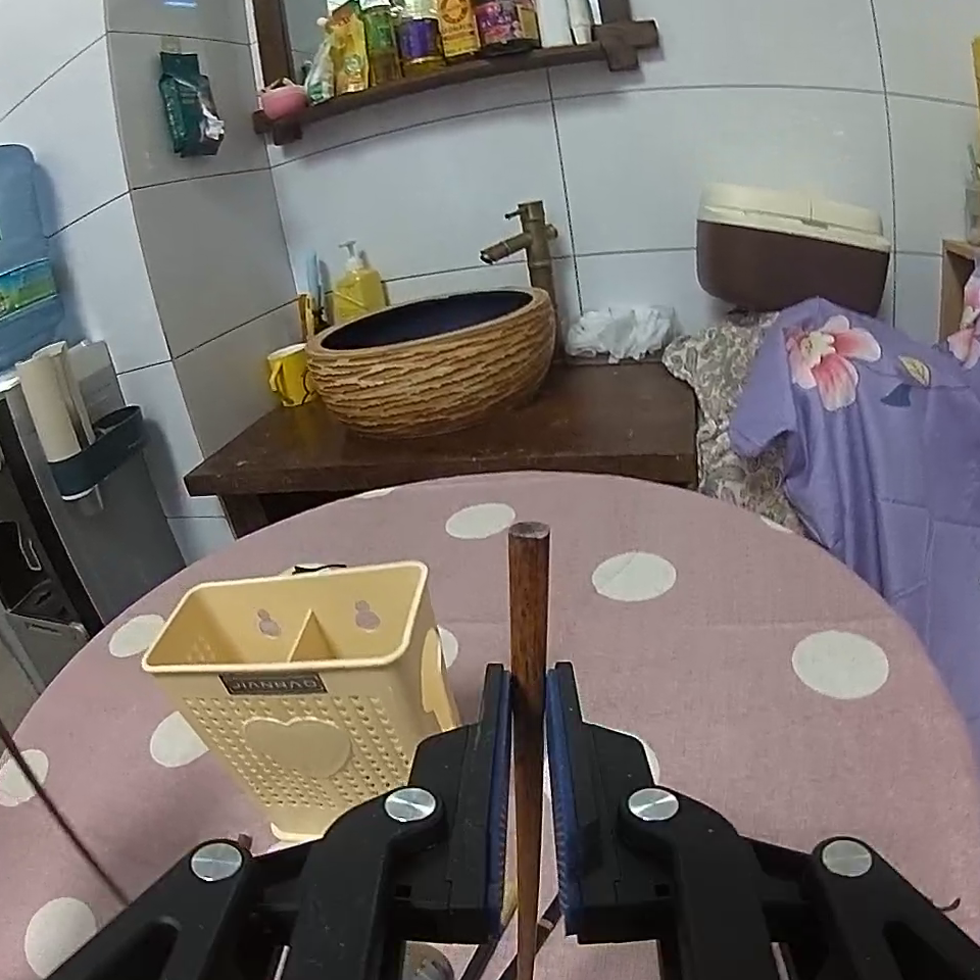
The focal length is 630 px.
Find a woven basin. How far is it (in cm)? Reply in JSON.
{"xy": [431, 364], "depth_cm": 77.7}
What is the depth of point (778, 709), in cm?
37.0
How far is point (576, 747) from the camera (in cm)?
8.9
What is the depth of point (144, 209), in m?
0.77
